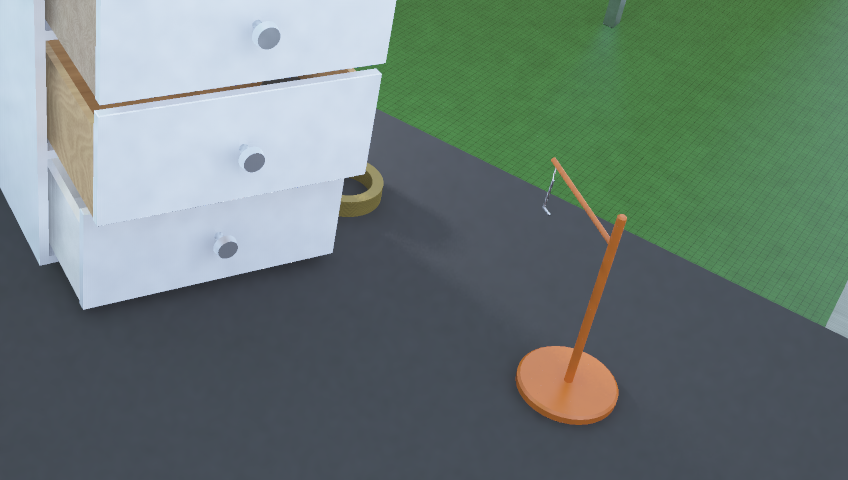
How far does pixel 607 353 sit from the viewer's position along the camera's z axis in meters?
1.495

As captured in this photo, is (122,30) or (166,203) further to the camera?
(166,203)

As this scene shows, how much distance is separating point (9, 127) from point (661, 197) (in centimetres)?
230.3

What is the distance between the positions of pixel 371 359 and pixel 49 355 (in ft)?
1.148

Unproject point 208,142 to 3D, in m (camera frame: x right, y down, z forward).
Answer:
(-0.220, -0.099, 1.277)

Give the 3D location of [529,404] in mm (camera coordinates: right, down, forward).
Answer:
(118, 183, 1397)

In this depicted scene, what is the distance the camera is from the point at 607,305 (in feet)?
5.141

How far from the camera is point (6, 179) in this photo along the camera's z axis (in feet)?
4.952

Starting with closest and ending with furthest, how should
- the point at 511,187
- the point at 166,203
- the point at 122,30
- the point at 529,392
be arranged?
the point at 122,30, the point at 166,203, the point at 529,392, the point at 511,187

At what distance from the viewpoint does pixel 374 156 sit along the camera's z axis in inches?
68.53

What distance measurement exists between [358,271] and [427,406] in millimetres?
233

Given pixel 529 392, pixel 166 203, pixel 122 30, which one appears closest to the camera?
pixel 122 30

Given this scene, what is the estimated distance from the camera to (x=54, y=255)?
4.760ft

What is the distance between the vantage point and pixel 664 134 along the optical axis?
146.39 inches

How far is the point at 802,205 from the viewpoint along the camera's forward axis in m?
3.537

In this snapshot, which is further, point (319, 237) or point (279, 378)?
point (319, 237)

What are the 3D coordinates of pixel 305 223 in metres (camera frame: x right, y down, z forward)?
(-0.140, -0.020, 1.481)

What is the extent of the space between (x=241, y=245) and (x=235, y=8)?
0.345 metres

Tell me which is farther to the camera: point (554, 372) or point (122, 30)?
point (554, 372)

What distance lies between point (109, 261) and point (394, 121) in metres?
0.582

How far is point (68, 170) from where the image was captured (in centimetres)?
132.8

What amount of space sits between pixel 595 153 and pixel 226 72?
2438mm

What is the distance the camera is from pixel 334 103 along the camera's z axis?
133.3 cm
